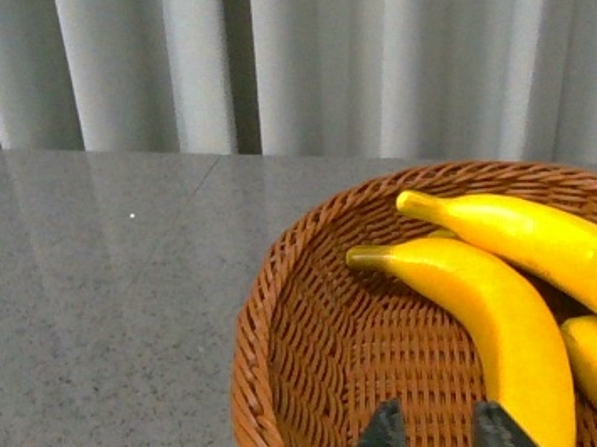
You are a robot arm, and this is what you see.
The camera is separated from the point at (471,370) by 336 millimetres.
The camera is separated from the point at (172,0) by 621 millimetres.
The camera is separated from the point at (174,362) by 366 millimetres.
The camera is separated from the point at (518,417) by 253 millimetres.
